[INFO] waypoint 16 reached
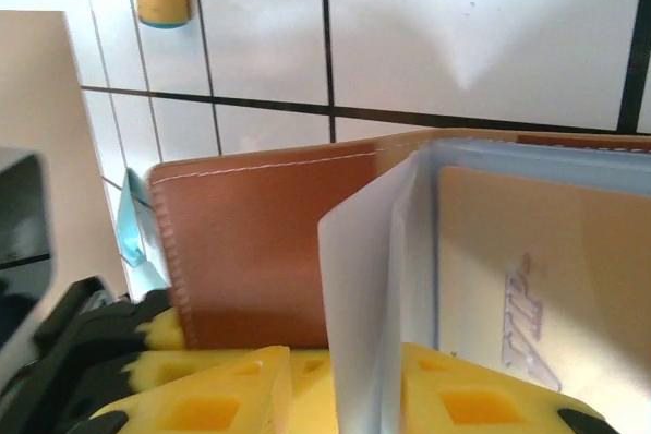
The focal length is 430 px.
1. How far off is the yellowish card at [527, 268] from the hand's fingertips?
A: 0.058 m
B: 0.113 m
A
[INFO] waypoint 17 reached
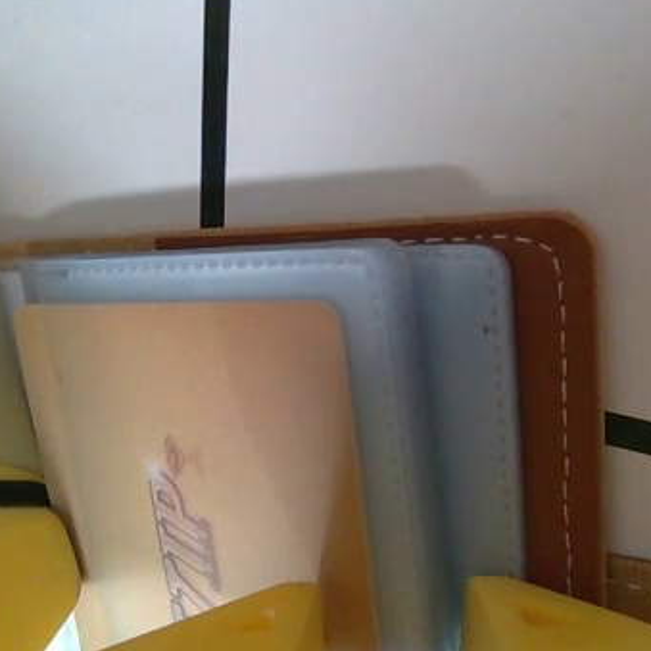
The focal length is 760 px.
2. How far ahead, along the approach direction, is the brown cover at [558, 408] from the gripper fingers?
0.007 m
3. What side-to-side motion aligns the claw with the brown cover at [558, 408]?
Right 0.018 m
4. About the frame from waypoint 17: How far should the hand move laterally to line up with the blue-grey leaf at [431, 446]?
Right 0.004 m
